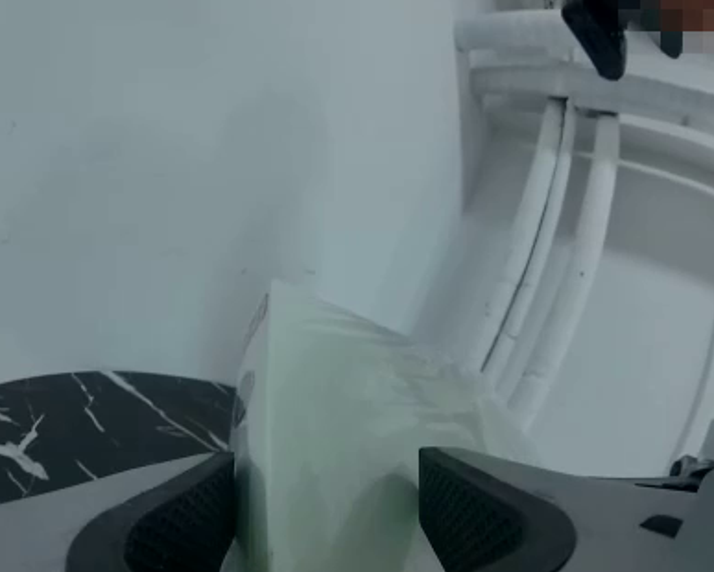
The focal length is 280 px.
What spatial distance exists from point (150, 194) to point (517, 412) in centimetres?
88.6

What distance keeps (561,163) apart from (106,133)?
110.4cm

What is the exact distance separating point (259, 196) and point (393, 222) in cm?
41.7

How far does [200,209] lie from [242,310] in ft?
0.656

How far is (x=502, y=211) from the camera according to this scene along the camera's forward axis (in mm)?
1041

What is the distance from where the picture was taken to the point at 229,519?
6.6cm

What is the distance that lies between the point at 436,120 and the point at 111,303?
938 mm

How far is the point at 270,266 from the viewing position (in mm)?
515

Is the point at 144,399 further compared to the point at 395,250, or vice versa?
the point at 395,250

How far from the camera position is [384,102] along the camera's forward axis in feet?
2.033

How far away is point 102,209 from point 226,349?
0.318 meters

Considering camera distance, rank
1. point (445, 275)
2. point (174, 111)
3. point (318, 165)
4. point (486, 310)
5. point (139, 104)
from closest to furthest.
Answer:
point (139, 104), point (174, 111), point (318, 165), point (486, 310), point (445, 275)

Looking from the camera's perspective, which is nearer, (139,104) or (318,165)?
(139,104)

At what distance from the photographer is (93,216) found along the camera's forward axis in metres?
0.270

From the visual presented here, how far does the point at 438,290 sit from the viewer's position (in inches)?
42.50

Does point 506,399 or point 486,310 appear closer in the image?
point 506,399

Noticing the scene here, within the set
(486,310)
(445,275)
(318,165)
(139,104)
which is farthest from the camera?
(445,275)

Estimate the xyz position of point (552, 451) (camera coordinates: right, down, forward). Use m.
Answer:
(0.645, 0.504, 0.722)

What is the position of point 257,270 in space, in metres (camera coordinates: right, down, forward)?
(-0.183, -0.032, 0.495)

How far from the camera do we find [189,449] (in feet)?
0.859

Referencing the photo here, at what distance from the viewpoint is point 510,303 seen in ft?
2.443

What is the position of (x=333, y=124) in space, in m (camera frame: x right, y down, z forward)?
(-0.042, -0.328, 0.531)

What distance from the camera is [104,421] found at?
0.217 m
